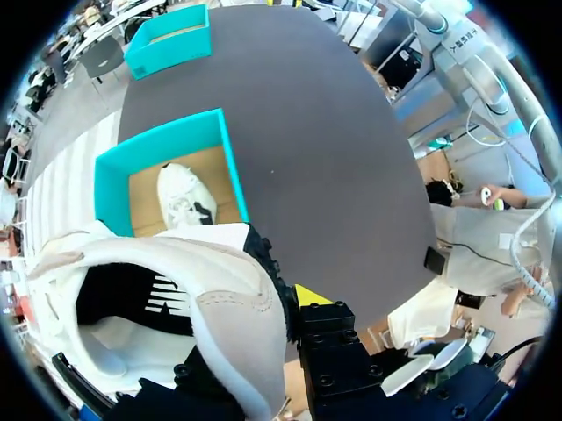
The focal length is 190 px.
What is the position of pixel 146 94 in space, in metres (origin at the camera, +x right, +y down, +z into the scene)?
(-0.438, -0.398, 0.393)

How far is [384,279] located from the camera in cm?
46.1

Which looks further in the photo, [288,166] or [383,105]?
[383,105]

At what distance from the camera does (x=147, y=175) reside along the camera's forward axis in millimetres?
373

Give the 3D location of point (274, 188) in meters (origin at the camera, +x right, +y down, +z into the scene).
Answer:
(-0.011, -0.063, 0.432)

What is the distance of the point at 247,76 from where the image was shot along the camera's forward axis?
45.7 centimetres

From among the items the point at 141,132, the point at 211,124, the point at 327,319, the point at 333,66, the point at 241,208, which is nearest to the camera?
the point at 327,319

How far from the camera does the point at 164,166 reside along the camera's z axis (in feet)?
1.085

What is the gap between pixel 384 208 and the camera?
19.08 inches

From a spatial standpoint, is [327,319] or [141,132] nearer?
[327,319]

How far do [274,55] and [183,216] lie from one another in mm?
629

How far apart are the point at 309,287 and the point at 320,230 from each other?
0.141 meters

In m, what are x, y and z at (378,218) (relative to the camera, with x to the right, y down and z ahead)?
(0.284, 0.011, 0.477)

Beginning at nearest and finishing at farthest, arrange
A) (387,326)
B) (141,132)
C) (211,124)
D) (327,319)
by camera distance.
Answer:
(327,319) → (211,124) → (141,132) → (387,326)

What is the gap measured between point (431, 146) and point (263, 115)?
4.307ft

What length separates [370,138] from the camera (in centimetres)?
50.7

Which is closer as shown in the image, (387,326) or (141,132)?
(141,132)

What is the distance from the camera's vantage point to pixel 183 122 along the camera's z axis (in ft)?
0.910

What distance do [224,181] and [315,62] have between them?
1.880 ft

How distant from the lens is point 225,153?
0.413 meters

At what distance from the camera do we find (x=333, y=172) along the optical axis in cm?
46.5

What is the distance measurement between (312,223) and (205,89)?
1.633ft

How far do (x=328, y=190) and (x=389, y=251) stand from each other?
0.860 feet
